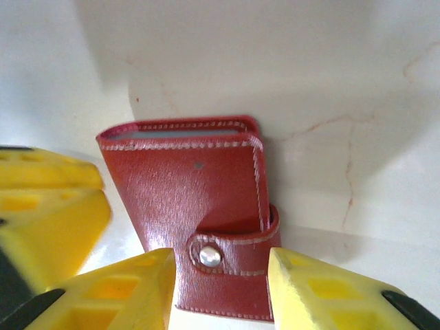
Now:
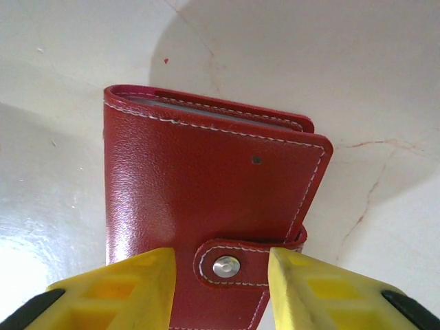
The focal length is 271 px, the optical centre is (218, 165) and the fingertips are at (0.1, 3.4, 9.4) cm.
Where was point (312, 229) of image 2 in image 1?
[306, 218]
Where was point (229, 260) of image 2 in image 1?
[209, 250]
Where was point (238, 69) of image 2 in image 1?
[183, 90]
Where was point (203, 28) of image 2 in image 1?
[149, 68]
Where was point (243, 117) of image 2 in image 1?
[197, 128]
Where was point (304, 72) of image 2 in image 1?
[233, 76]
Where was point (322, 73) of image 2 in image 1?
[247, 72]
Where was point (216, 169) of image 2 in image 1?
[174, 178]
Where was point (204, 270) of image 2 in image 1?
[195, 260]
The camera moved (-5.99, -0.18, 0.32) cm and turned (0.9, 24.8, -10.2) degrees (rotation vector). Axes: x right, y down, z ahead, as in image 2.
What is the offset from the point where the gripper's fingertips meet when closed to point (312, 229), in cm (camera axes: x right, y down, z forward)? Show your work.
Match in image 1: (306, 218)
Lens distortion: small
Corrected for the turn = (306, 218) rotated by (-0.9, -24.8, 10.2) degrees = (176, 224)
Disparity in x = 176 - 312 = -136 px
Pixels from centre = 176 - 218 = -42 px
Depth = (focal length * move right - pixels from centre * move ahead) / disparity = (271 * (-5.99) - (-42) * 0.32) / (-136) = (-1623.29 - (-13.44)) / (-136) = -1609.85 / (-136) = 11.8 cm
Right of the camera = (x - centre x) * depth / focal length = (312 - 218) * 11.8 / 271 = 4.1 cm
Down from the camera = (y - centre y) * depth / focal length = (229 - 165) * 11.8 / 271 = 2.8 cm
Offset = (right, down, depth) - fingertips = (4.1, 2.8, 11.8) - (0.1, 3.4, 9.4) = (4.0, -0.6, 2.4) cm
Between the fingers? no
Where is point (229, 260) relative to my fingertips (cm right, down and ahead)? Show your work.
Match in image 1: (209, 250)
Lens distortion: small
Corrected for the turn = (209, 250) rotated by (-0.9, -24.8, 10.2) degrees = (63, 252)
Disparity in x = 63 - 229 = -166 px
Pixels from centre = 63 - 218 = -155 px
Depth = (focal length * move right - pixels from centre * move ahead) / disparity = (271 * (-5.99) - (-155) * 0.32) / (-166) = (-1623.29 - (-49.6)) / (-166) = -1573.69 / (-166) = 9.5 cm
Right of the camera = (x - centre x) * depth / focal length = (229 - 218) * 9.5 / 271 = 0.4 cm
Down from the camera = (y - centre y) * depth / focal length = (260 - 165) * 9.5 / 271 = 3.3 cm
Offset = (right, down, depth) - fingertips = (0.4, 3.3, 9.5) - (0.1, 3.4, 9.4) = (0.3, -0.1, 0.1) cm
Between the fingers? yes
